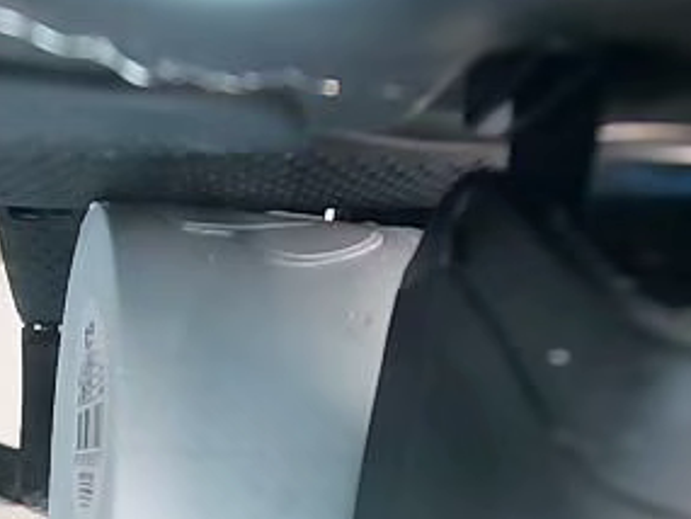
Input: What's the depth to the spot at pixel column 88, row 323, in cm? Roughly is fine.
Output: approx. 9 cm
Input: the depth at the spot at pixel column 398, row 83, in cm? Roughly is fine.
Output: approx. 6 cm
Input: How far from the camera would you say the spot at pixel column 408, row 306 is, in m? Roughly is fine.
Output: approx. 0.06 m
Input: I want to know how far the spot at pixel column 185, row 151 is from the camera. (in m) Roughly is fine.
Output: approx. 0.07 m
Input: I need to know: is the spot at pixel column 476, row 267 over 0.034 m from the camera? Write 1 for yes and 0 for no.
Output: 1
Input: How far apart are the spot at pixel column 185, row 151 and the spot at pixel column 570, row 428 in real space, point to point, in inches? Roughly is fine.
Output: approx. 2 in
